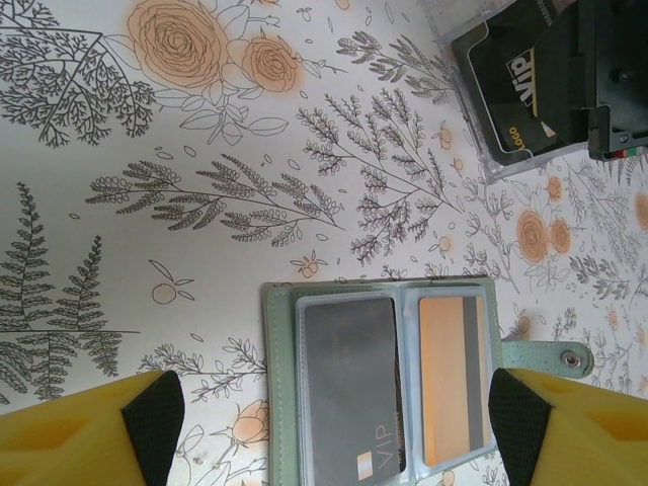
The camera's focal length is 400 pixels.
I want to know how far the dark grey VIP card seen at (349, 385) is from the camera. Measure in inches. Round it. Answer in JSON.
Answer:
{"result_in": 7}
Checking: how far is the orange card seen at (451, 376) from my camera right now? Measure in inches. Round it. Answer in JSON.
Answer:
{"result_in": 8}
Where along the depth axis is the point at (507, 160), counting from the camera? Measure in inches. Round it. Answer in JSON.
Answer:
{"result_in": 10}
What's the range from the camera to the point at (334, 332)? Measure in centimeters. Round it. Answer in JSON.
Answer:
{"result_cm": 18}
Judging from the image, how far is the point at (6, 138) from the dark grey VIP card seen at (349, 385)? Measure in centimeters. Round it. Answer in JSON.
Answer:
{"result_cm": 16}
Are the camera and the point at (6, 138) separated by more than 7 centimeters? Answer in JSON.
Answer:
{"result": true}
